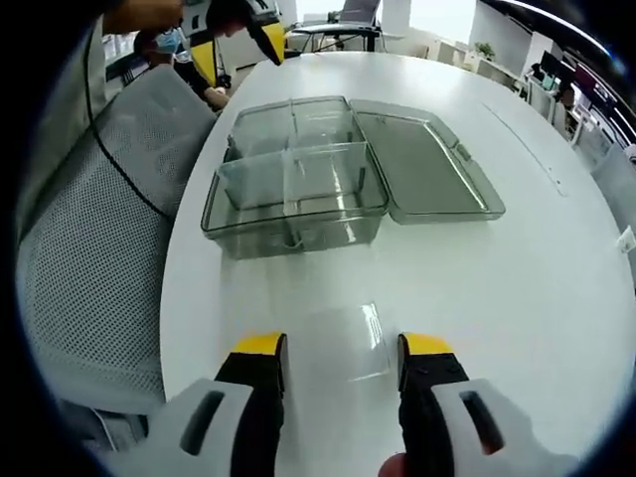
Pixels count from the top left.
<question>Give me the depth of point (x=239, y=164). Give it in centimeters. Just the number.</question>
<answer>13.1</answer>
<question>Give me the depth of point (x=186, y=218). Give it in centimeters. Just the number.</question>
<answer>17.4</answer>
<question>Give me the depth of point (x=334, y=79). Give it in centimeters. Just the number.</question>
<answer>33.4</answer>
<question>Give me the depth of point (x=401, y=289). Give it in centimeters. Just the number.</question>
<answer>13.9</answer>
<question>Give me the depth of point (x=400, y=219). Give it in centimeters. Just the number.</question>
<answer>12.8</answer>
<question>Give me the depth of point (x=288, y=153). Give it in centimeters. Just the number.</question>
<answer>13.1</answer>
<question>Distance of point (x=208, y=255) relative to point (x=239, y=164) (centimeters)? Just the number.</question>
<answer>8.1</answer>
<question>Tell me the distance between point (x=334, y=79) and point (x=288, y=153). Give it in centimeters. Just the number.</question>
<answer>34.0</answer>
